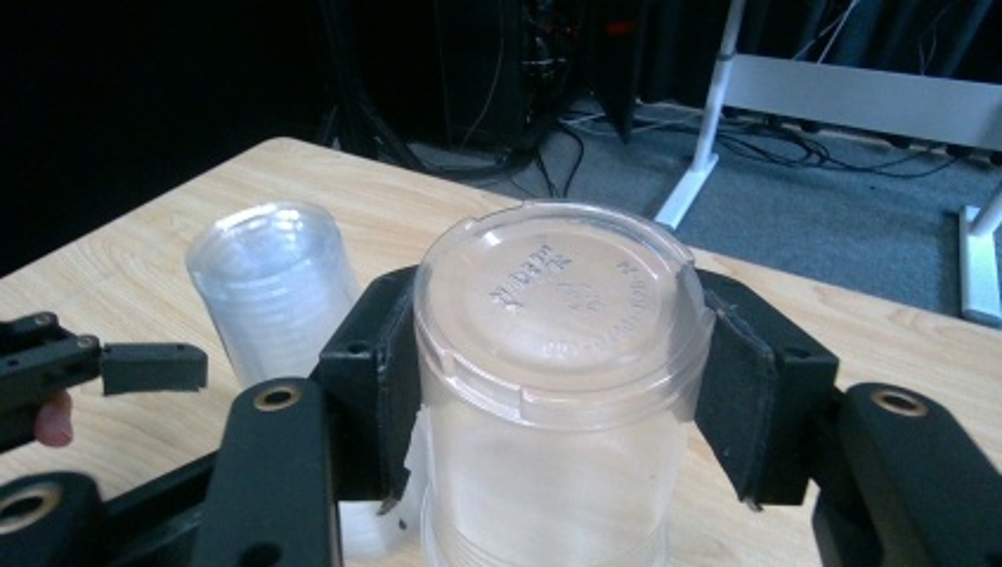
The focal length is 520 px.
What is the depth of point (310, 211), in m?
0.185
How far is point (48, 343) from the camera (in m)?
0.216
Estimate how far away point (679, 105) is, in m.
2.108
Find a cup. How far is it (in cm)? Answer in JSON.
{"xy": [270, 268], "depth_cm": 17.2}
